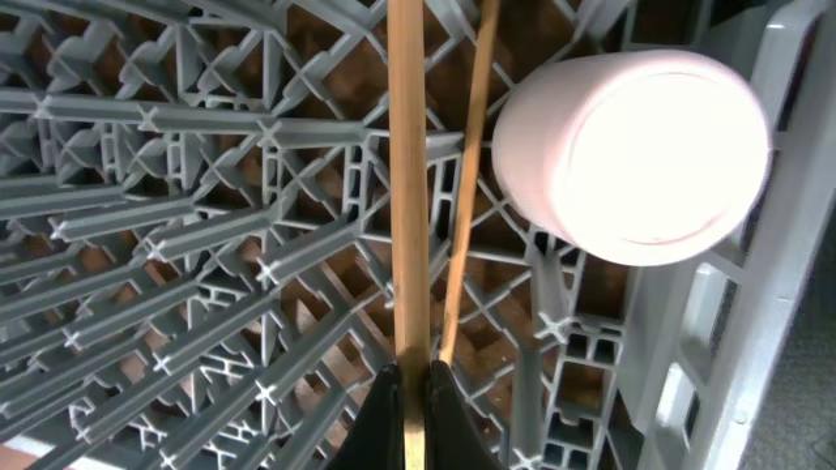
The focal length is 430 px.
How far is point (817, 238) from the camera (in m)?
0.11
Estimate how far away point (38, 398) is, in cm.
27.1
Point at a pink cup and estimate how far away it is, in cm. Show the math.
Pixel: (630, 156)
Edges: (624, 53), (640, 265)
Span in pixels = sqrt((640 - 624)**2 + (265 - 53)**2) = 213 px
Real span ~ 5.7 cm
Distance = focal length * real span / span in pixels = 430 * 5.7 / 213 = 11.5 cm
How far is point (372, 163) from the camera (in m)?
0.22
